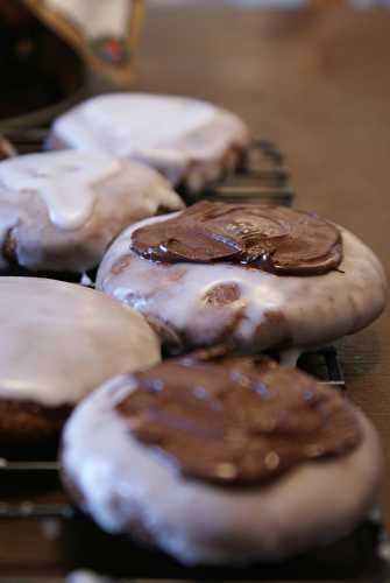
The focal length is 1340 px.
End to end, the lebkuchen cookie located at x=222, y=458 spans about seven centimetres.
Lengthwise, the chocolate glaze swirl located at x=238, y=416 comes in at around six centimetres.
